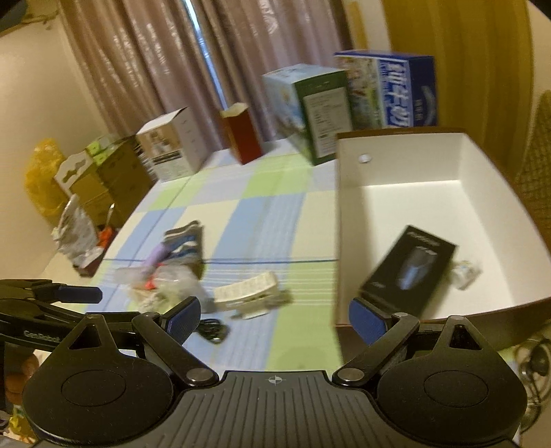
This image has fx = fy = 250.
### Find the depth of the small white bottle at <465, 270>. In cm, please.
The depth is 26.0 centimeters.

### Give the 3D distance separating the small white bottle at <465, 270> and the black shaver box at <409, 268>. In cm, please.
The distance is about 8.3 centimeters.

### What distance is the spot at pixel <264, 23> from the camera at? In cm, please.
102.2 centimeters or so.

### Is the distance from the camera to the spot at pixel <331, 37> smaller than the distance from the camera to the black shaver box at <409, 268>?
No

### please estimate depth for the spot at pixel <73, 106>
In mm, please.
Maybe 1323 millimeters.

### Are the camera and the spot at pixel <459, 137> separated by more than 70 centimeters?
No

